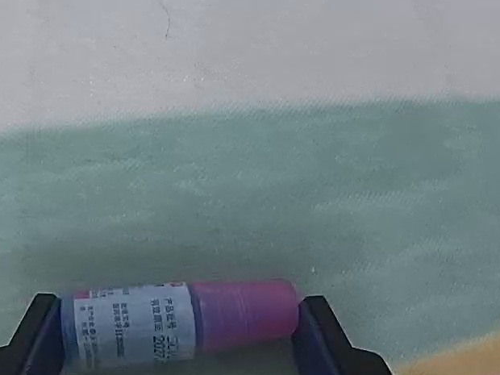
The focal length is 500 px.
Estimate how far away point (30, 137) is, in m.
0.15
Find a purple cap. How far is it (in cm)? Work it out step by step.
Position in the image: (240, 311)
Endpoints: (242, 282), (254, 342)
Size in pixels = √((254 - 242)² + (342 - 282)²) = 61 px
Real size ≈ 1.5 cm
Depth = focal length · real size / size in pixels = 500 · 1.5 / 61 = 12.3 cm
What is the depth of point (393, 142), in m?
0.16
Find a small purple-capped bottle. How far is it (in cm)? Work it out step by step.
Position in the image: (146, 322)
Endpoints: (176, 283), (184, 358)
Size in pixels = √((184 - 176)² + (358 - 283)²) = 75 px
Real size ≈ 1.8 cm
Depth = focal length · real size / size in pixels = 500 · 1.8 / 75 = 12.0 cm
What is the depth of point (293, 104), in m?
0.16
